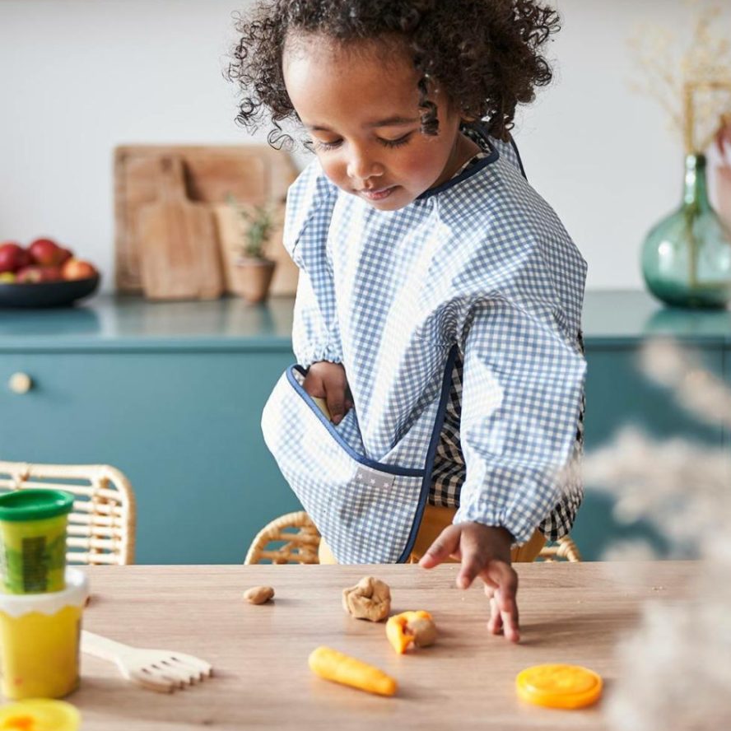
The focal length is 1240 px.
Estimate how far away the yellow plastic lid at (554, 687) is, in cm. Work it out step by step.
Edges: (515, 683), (603, 688)
Actual size ≈ 6.4 cm
Size in the image = √((603 - 515)² + (688 - 683)²) = 88 px
Depth = focal length · actual size / size in the image = 1240 · 6.4 / 88 = 90.2 cm
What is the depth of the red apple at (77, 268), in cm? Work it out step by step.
Edges: (61, 271), (97, 271)
Actual size ≈ 7.9 cm
Size in the image = 97 - 61 = 36 px
Depth = focal length · actual size / size in the image = 1240 · 7.9 / 36 = 272.1 cm
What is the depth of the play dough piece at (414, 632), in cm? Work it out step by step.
Edges: (385, 632), (437, 632)
Actual size ≈ 4.1 cm
Size in the image = 437 - 385 = 52 px
Depth = focal length · actual size / size in the image = 1240 · 4.1 / 52 = 97.8 cm
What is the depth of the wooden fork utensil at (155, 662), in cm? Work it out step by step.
Edges: (80, 644), (212, 675)
Actual size ≈ 10.2 cm
Size in the image = √((212 - 80)² + (675 - 644)²) = 136 px
Depth = focal length · actual size / size in the image = 1240 · 10.2 / 136 = 93.0 cm
